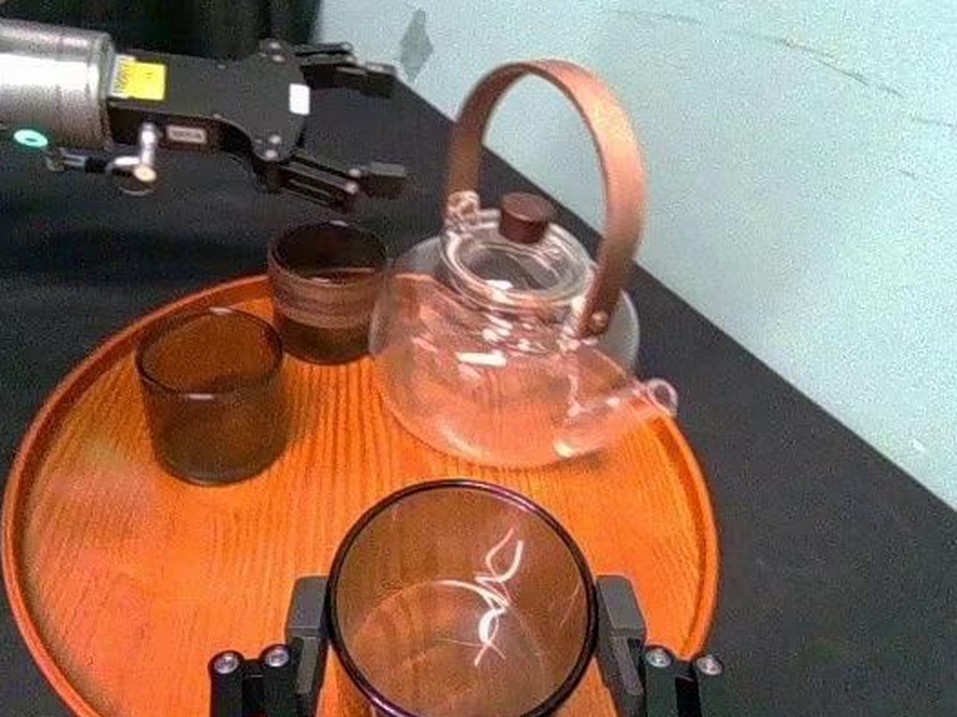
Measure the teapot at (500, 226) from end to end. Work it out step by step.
True span ≈ 18.5 cm
Endpoints: (479, 82), (536, 464)
Span in pixels = √((536 - 479)² + (464 - 82)²) = 386 px
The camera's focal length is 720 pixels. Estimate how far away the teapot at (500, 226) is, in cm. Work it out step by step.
Distance from the camera = focal length × true span / span in pixels = 720 × 18.5 / 386 = 34.5 cm
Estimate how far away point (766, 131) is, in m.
0.445
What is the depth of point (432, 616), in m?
0.211
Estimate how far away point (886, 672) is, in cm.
31.0
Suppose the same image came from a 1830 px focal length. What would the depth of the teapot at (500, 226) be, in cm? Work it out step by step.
Distance from the camera = focal length × true span / span in pixels = 1830 × 18.5 / 386 = 87.7 cm
